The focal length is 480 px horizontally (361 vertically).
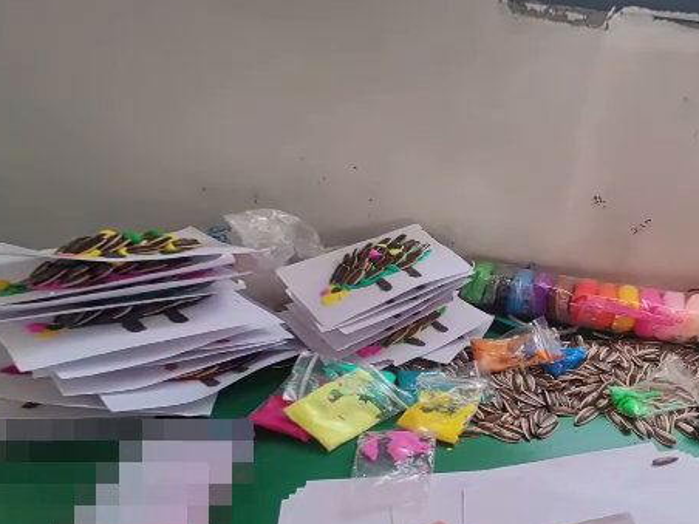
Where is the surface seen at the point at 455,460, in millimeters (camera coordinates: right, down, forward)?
(69, 188, 319)

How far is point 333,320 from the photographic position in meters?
0.42

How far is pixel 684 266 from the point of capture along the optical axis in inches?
19.24

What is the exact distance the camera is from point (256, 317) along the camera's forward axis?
45.1 centimetres

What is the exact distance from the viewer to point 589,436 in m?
0.32

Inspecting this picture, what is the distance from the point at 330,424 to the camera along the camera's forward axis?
36.2 centimetres

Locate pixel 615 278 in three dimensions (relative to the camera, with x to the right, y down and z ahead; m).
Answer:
(0.304, 0.010, 0.516)

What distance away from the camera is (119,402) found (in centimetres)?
37.7

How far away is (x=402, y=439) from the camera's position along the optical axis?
0.34 m

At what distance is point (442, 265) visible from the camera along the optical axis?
442mm

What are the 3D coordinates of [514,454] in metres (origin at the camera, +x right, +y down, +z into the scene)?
(0.114, 0.185, 0.315)

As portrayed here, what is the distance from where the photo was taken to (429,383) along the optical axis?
0.38 metres
